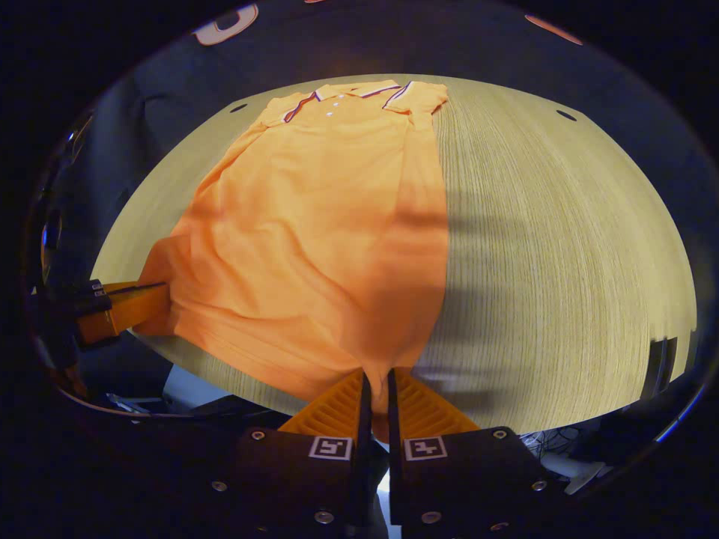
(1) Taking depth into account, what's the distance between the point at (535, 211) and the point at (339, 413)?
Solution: 0.223 metres
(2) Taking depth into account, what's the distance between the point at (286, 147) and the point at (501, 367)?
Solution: 0.326 metres
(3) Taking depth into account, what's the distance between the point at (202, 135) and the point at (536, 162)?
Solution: 0.672 metres
